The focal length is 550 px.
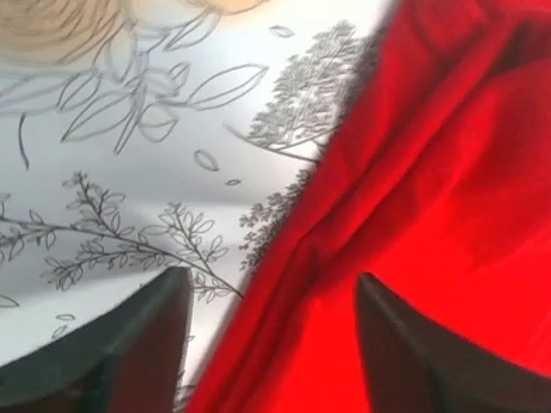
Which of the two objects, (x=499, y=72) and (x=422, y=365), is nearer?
(x=422, y=365)

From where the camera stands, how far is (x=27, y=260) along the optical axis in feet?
0.439

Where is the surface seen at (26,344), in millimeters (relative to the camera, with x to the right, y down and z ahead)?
(-68, 38, 148)

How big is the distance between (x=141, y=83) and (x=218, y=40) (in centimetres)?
2.0

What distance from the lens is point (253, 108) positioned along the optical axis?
139 mm

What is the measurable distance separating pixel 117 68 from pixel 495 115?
9.2 cm

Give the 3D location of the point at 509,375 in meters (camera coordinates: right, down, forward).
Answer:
(0.034, 0.024, 0.079)

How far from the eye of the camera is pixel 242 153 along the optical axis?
145 mm

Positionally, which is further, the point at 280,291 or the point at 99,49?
the point at 280,291

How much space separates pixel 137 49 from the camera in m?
0.117

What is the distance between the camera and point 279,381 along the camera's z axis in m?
0.174

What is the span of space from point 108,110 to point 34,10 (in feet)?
0.084

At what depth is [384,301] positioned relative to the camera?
0.116 meters

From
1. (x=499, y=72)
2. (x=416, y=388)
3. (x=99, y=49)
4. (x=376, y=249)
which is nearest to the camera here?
(x=416, y=388)

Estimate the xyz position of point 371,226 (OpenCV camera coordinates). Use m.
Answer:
(0.028, 0.006, 0.158)

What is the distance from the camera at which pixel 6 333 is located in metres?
0.143

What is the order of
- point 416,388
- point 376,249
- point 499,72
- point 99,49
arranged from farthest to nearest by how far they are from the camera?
point 376,249 > point 499,72 > point 99,49 > point 416,388

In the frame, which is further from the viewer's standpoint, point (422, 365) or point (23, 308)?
point (23, 308)

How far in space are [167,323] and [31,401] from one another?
0.061 m

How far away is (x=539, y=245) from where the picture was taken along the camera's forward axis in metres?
0.186

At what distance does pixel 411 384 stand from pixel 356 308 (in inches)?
2.11

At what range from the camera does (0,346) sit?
14.5cm
